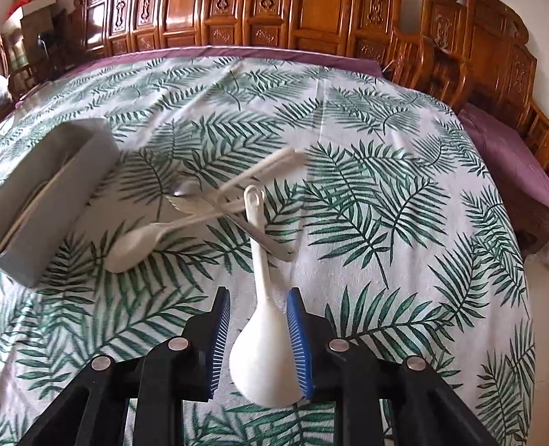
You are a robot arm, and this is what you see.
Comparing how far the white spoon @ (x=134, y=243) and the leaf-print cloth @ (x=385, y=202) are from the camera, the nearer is the white spoon.
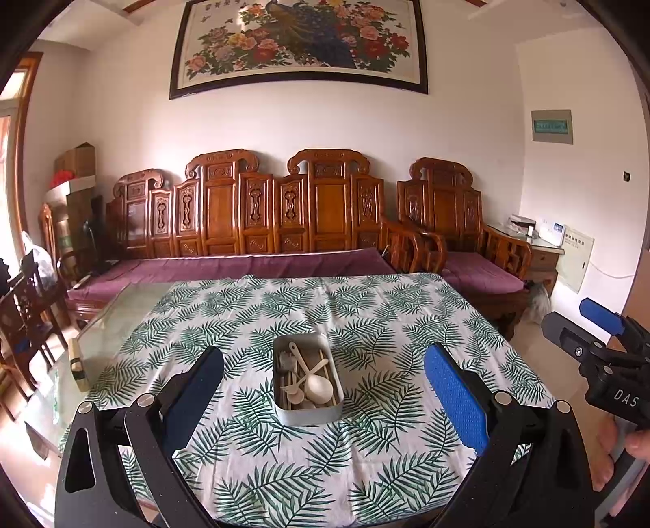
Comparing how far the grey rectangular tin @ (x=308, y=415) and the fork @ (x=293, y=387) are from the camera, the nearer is the grey rectangular tin.
